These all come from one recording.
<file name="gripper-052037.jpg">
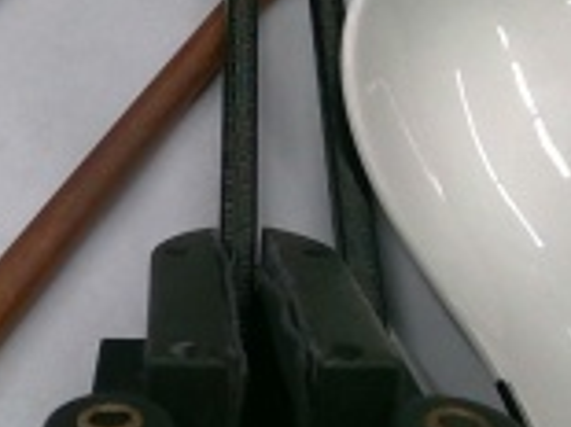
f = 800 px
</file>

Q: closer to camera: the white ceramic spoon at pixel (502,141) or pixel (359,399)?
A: pixel (359,399)
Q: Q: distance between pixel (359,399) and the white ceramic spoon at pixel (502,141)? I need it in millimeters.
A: 61 mm
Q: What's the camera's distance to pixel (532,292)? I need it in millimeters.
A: 115 mm
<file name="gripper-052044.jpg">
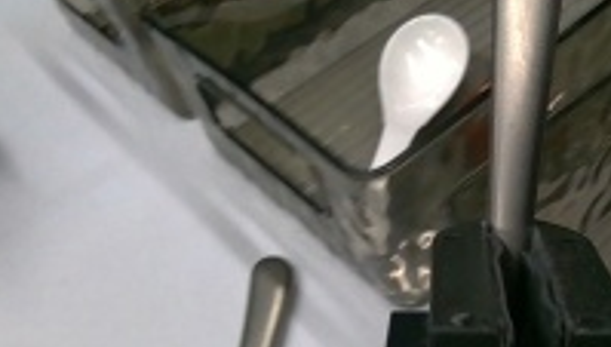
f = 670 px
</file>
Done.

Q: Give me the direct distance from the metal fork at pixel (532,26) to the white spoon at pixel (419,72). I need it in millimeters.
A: 246 mm
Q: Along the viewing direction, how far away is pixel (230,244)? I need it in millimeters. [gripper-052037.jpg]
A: 99 mm
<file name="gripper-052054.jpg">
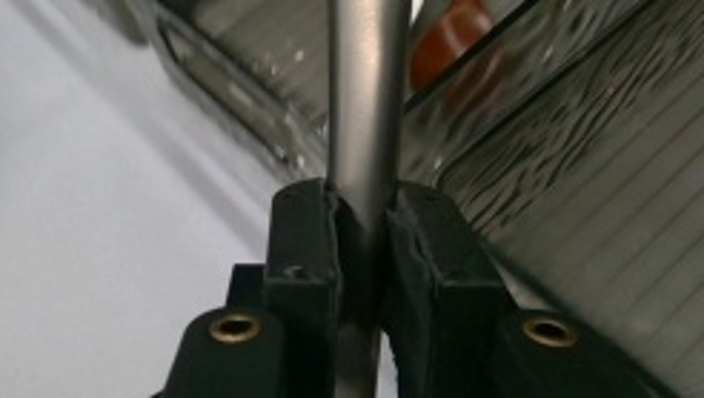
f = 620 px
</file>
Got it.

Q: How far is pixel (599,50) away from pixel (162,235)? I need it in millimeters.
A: 178 mm
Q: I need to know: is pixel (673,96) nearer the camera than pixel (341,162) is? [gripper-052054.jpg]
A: no
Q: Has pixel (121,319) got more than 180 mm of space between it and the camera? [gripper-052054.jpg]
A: yes
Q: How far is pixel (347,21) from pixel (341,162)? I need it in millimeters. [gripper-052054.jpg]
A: 19 mm
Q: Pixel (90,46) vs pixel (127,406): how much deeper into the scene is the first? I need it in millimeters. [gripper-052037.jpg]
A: 57 mm
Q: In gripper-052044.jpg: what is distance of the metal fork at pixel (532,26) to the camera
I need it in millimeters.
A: 78 mm
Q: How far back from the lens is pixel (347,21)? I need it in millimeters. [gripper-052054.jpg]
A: 82 mm
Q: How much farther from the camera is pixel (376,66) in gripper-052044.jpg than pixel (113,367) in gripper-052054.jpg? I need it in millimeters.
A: 127 mm
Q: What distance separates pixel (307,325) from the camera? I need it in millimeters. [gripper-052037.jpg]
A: 77 mm
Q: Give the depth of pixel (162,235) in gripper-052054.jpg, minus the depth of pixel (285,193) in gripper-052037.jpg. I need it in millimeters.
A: 147 mm
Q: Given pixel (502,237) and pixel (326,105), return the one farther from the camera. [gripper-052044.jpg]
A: pixel (326,105)
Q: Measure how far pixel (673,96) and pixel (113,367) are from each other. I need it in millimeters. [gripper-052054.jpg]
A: 247 mm
